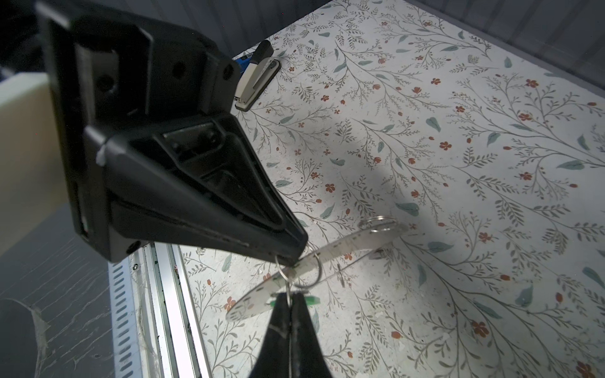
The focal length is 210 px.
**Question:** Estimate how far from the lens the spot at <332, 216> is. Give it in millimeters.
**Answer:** 338 millimeters

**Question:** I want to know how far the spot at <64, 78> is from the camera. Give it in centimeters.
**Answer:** 7.0 centimeters

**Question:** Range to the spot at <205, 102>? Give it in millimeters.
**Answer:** 107 millimeters

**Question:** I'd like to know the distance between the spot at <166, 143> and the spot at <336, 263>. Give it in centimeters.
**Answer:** 28.0 centimeters

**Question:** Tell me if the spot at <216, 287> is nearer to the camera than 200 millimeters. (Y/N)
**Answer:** N

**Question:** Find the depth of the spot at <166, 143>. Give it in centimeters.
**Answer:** 8.2 centimeters

